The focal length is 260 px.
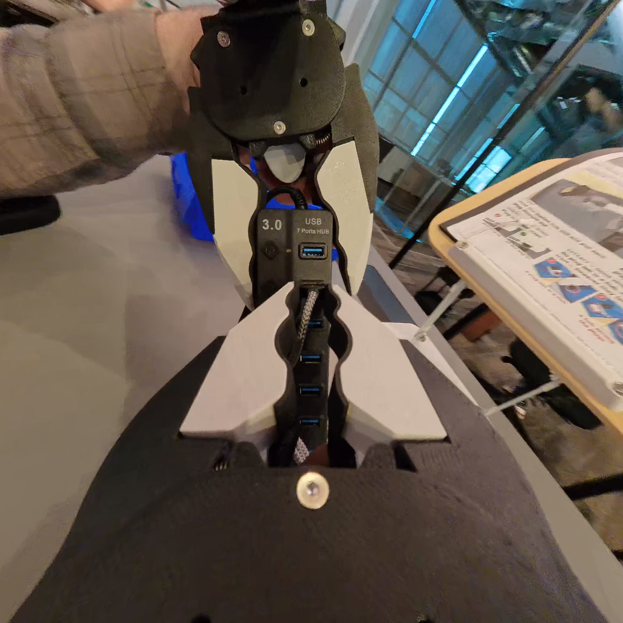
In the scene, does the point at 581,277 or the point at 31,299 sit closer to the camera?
the point at 31,299

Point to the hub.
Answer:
[293,232]

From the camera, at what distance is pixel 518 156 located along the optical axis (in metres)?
4.359

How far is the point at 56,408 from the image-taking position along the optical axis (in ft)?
0.591

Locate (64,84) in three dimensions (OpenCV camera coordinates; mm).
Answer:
(-166, -152, 175)

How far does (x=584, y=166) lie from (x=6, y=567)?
0.638m

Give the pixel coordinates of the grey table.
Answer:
[84, 303]

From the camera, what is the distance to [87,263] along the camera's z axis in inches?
10.51

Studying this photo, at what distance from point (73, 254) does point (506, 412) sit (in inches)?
85.14

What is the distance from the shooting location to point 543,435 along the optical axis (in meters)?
2.009

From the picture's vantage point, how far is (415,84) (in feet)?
16.028

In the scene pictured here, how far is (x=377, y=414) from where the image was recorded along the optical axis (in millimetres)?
68

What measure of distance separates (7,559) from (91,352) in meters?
0.126

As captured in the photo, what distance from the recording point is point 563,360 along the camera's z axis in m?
0.244

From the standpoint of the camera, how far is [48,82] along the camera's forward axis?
6.89 inches

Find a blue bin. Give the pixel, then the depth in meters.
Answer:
[189,199], 0.333 meters

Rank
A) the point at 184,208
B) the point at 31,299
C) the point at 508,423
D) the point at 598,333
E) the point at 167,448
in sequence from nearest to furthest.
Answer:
the point at 167,448, the point at 31,299, the point at 598,333, the point at 184,208, the point at 508,423

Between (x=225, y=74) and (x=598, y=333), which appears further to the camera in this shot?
(x=598, y=333)

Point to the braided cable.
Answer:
[308, 311]

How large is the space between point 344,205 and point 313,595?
15.7 centimetres

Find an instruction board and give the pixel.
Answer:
(556, 269)

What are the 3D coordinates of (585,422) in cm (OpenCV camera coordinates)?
(127.6, 51.6, 121.7)
